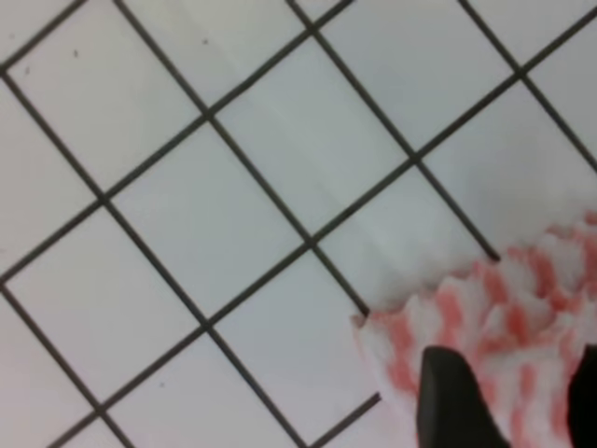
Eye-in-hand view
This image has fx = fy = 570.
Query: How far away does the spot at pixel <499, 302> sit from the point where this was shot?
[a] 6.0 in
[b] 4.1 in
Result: [a] 6.0 in
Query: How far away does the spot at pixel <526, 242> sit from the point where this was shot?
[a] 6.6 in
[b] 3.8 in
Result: [a] 6.6 in
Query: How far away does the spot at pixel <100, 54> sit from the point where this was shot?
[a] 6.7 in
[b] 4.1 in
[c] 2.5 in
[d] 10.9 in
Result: [a] 6.7 in
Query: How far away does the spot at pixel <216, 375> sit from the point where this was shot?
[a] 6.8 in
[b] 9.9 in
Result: [a] 6.8 in
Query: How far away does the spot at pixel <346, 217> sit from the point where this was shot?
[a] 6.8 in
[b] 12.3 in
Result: [a] 6.8 in
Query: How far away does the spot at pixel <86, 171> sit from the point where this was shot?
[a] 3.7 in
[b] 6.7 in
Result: [b] 6.7 in
